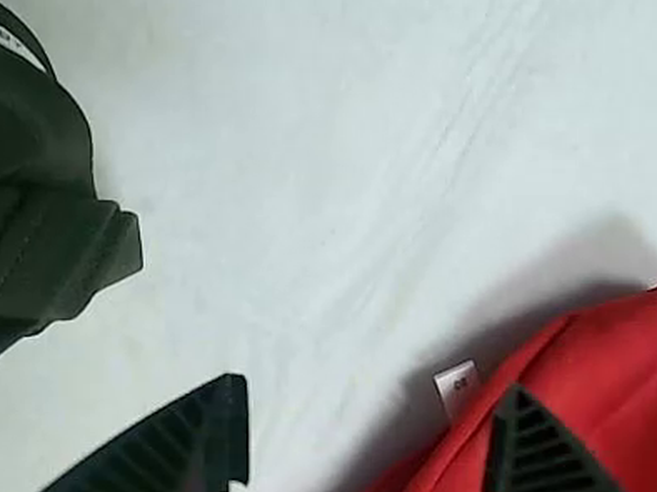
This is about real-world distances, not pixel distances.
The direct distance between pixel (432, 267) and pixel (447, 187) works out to 26 mm.
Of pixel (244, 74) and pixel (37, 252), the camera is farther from pixel (244, 74).
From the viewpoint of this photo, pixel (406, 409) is 252 mm away.
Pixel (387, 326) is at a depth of 246 mm.
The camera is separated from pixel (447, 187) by 246 mm.
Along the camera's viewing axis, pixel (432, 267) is 248 mm out.
